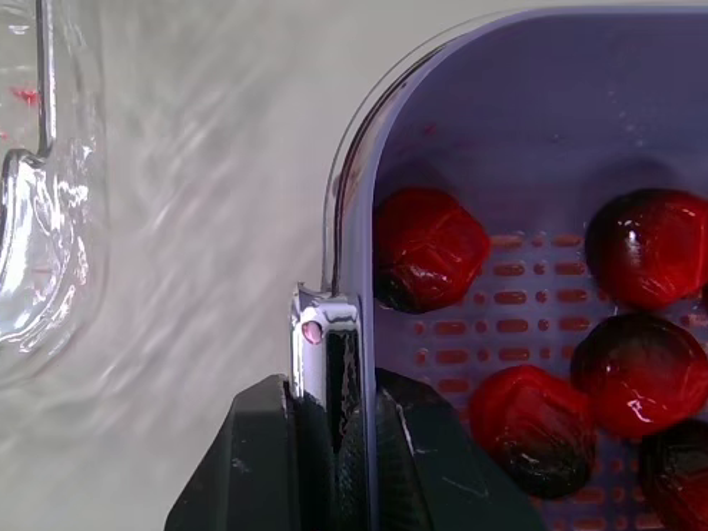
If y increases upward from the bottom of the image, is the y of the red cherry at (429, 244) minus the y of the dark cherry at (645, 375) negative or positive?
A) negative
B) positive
B) positive
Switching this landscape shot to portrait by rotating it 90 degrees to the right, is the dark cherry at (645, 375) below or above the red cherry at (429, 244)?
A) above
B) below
B) below
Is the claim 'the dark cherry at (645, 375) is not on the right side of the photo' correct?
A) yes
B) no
B) no
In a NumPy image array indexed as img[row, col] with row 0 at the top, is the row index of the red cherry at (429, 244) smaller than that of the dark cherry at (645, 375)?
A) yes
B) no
A) yes
